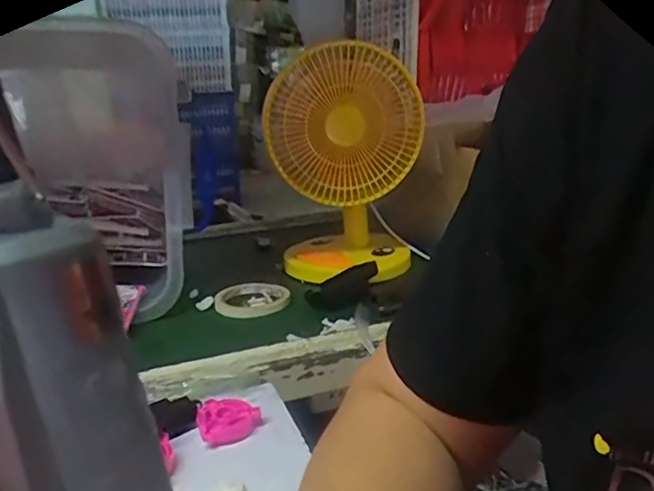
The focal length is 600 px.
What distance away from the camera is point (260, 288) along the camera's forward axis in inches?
32.48

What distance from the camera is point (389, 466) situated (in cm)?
27.7

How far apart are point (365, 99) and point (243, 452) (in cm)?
49.6

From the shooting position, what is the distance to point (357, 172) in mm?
828

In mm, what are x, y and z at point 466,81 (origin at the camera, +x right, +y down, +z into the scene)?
(538, -633, 2303)

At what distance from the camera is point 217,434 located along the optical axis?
503 mm

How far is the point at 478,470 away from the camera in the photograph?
0.35 meters

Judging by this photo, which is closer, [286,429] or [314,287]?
[286,429]

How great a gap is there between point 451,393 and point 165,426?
0.988 ft

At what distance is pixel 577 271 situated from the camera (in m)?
0.25

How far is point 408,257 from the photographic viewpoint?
0.91 m

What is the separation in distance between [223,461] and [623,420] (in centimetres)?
34.4

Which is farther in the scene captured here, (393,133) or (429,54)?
(429,54)

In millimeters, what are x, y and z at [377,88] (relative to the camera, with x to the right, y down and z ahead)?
(68, -211, 801)

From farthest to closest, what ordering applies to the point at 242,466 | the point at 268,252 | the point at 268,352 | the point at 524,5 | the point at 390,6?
the point at 524,5
the point at 390,6
the point at 268,252
the point at 268,352
the point at 242,466

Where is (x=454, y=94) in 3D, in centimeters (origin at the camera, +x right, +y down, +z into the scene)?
(48.3, -57.3, 226.9)

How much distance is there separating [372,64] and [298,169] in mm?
170

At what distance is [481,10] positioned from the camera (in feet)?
7.63

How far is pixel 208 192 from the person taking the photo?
2.594 feet

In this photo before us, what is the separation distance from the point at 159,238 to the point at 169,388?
37.4 cm

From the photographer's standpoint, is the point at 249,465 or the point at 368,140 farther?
the point at 368,140

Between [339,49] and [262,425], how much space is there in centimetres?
49.7

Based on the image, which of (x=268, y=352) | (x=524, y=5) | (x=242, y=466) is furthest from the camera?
(x=524, y=5)
